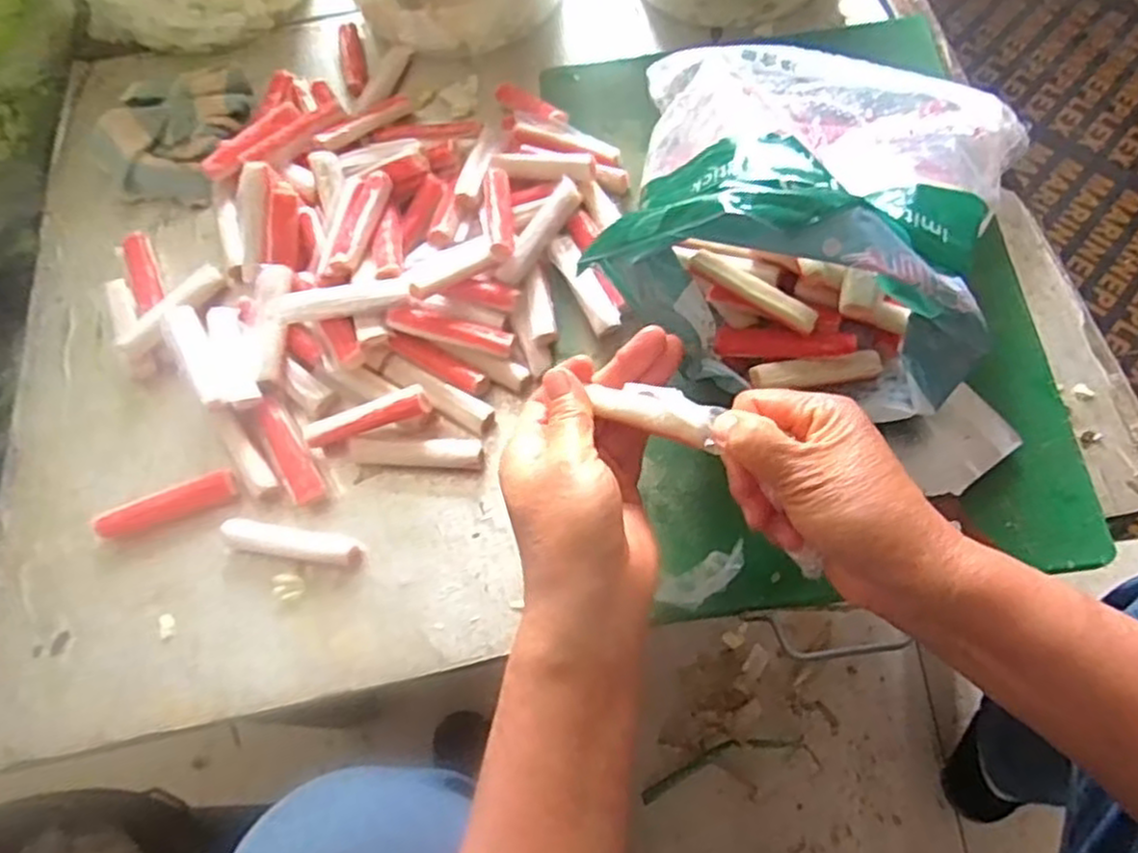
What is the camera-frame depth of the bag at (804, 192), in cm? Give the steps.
Opposite edges: (580, 257), (986, 339)
Real size across the line of sight ~ 25.9 cm
Size in the image = sqrt((986 - 580)**2 + (339 - 257)**2) = 414 px
Focal length ~ 750 px
Depth = focal length * real size / size in the image = 750 * 25.9 / 414 = 46.9 cm
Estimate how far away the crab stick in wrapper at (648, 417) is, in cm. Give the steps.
Opposite edges: (585, 387), (713, 430)
Real size across the line of sight ~ 6.8 cm
Size in the image = sqrt((713 - 585)**2 + (430 - 387)**2) = 135 px
Depth = focal length * real size / size in the image = 750 * 6.8 / 135 = 37.8 cm
